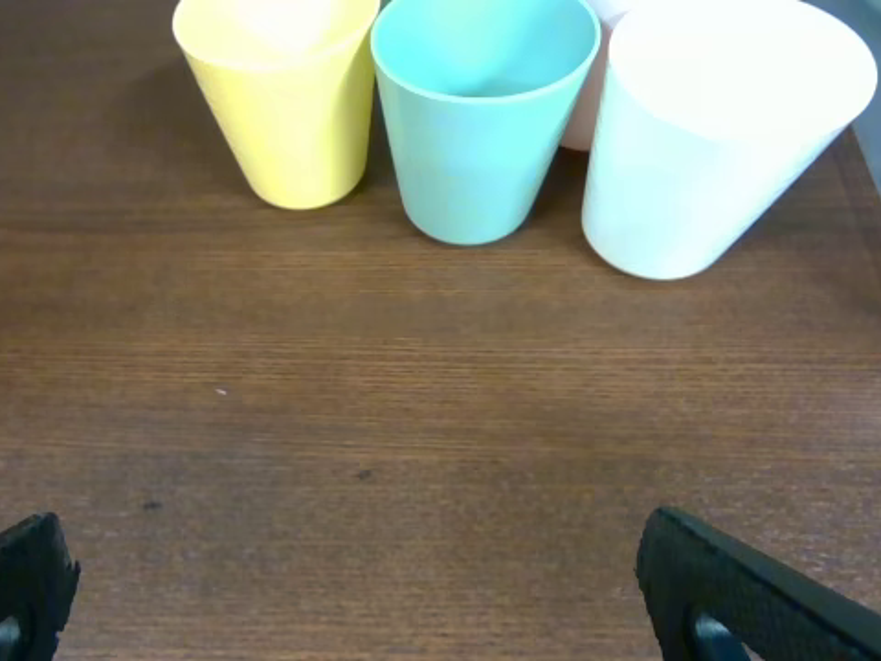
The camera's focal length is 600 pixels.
Two claims: the yellow cup located at 309,81 is to the left of the white cup located at 740,79, or the yellow cup located at 309,81 is to the right of the white cup located at 740,79, from the camera's view. Which direction appears in the true claim: right or left?
[a] right
[b] left
Answer:
[b] left
Approaching the teal cup located at 483,61 to sweep it over to the white cup located at 740,79: come at it from the right or left, in camera terms?
[a] left
[b] right
Answer:
[a] left
If this photo were rotated a quarter turn clockwise, would the teal cup located at 483,61 end up below or above the yellow cup located at 309,81?
[a] below
[b] above
Answer:
[a] below
